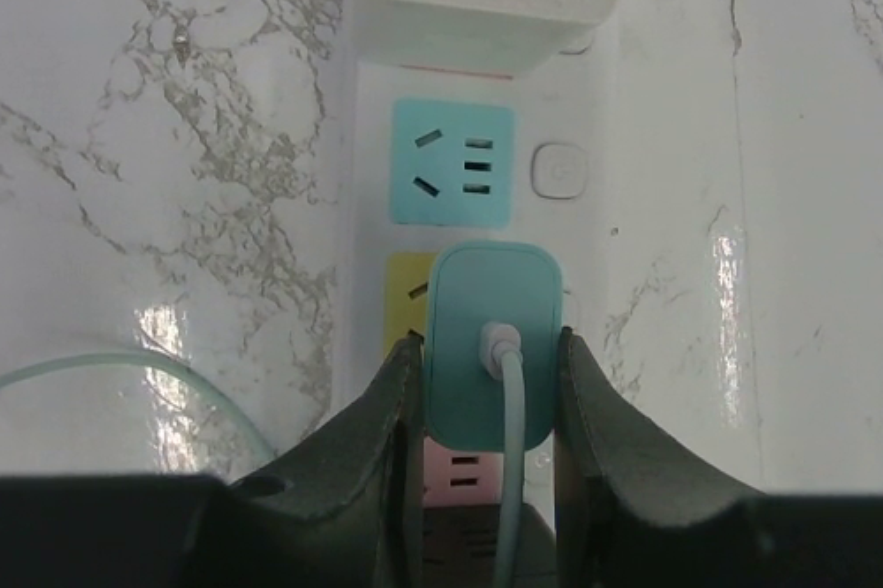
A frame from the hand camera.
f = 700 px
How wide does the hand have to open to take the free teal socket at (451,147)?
around 3.3 centimetres
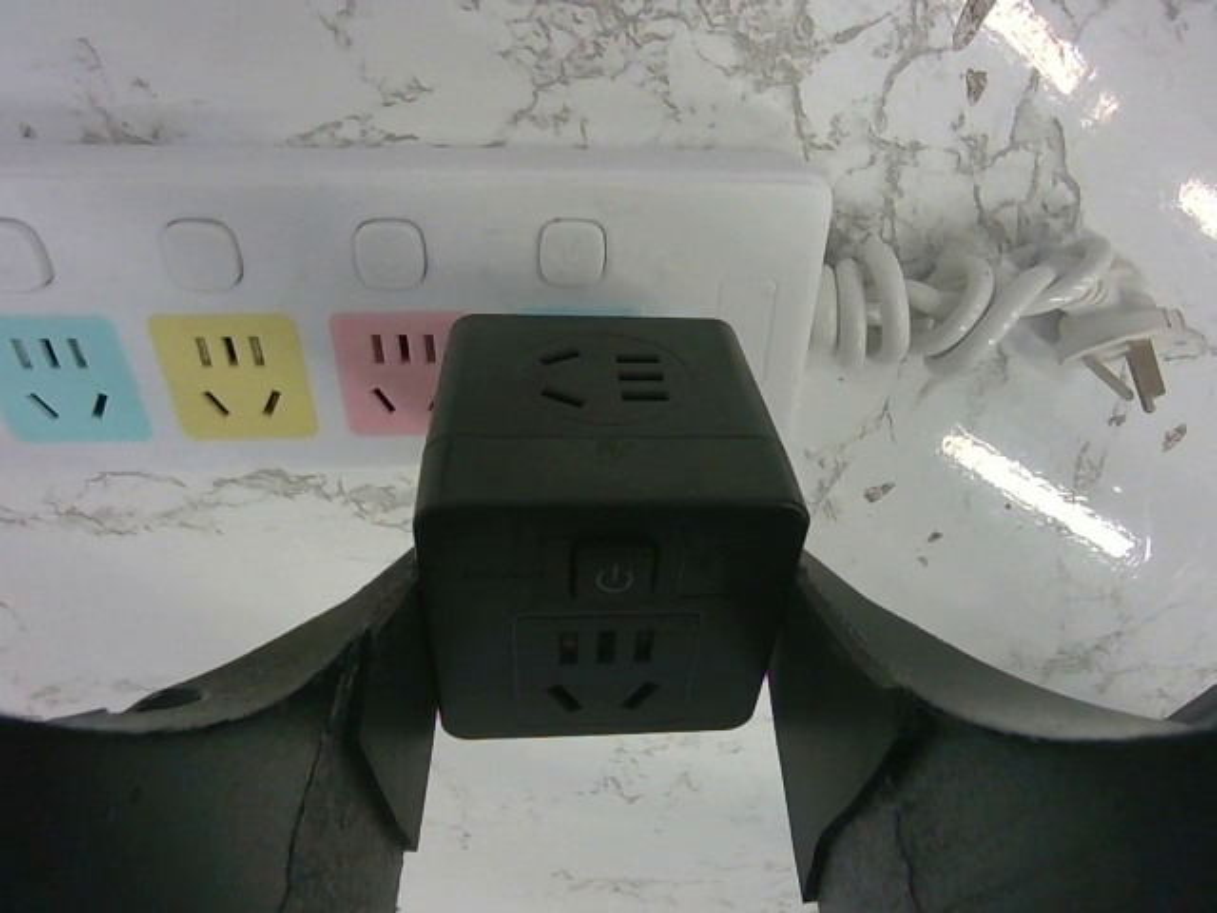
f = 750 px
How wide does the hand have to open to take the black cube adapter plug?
around 5.7 centimetres
